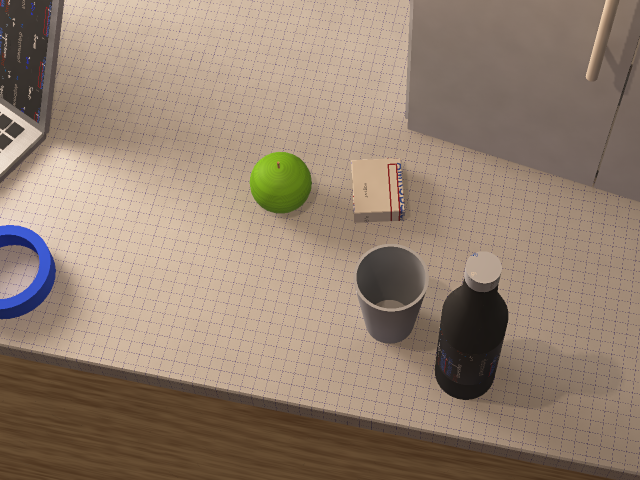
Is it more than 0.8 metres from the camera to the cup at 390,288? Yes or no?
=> Yes.
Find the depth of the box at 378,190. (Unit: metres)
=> 1.28
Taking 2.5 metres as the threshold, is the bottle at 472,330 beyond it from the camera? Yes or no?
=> No.
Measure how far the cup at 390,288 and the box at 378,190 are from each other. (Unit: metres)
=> 0.12
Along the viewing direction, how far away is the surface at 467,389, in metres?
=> 1.16
